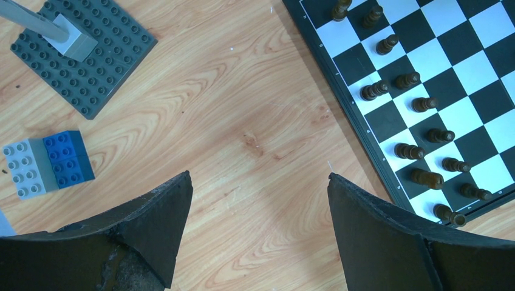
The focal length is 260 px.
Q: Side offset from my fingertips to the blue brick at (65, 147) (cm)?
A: left by 23
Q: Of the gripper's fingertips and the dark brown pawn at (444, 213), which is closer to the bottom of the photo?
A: the dark brown pawn at (444, 213)
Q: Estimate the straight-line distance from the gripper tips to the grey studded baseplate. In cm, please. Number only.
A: 28
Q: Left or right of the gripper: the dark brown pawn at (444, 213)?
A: right
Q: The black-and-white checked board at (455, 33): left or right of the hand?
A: right
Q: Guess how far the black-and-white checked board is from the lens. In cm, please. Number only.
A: 28
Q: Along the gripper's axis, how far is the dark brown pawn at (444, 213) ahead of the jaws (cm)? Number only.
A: 4
